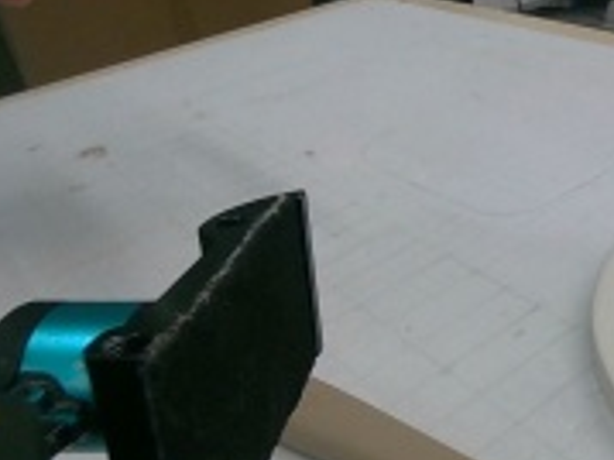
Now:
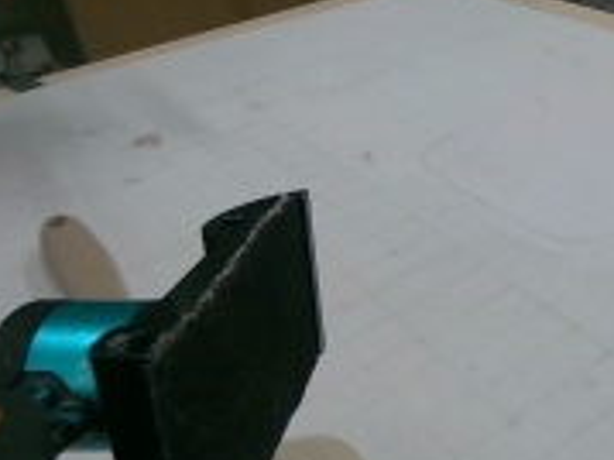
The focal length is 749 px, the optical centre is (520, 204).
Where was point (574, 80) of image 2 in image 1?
[509, 77]
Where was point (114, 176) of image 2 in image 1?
[59, 185]
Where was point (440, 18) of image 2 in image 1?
[381, 29]
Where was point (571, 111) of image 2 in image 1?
[505, 103]
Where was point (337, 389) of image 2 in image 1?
hidden
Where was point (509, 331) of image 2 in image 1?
[443, 294]
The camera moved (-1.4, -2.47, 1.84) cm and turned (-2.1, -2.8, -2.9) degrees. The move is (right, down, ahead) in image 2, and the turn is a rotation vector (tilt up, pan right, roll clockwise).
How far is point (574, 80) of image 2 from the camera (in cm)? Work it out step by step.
Same point in image 1: (509, 77)
Lens distortion: small
With the camera's turn undone = (509, 77) rotated by (2.1, 2.8, 2.9) degrees = (553, 49)
Parallax in y = 49 − 80 = -31 px
Pixels from centre = 49 − 204 = -155 px
Depth = (focal length × move down − pixels from centre × move ahead) / parallax = (749 × (-2.47) − (-155) × 1.84) / (-31) = (-1850.03 − (-285.2)) / (-31) = -1564.83 / (-31) = 50.5 cm
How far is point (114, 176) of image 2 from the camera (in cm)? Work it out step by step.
Same point in image 1: (59, 185)
Lens distortion: small
With the camera's turn undone = (59, 185) rotated by (2.1, 2.8, 2.9) degrees = (109, 137)
Parallax in y = 137 − 176 = -39 px
Pixels from centre = 137 − 204 = -67 px
Depth = (focal length × move down − pixels from centre × move ahead) / parallax = (749 × (-2.47) − (-67) × 1.84) / (-39) = (-1850.03 − (-123.28)) / (-39) = -1726.75 / (-39) = 44.3 cm
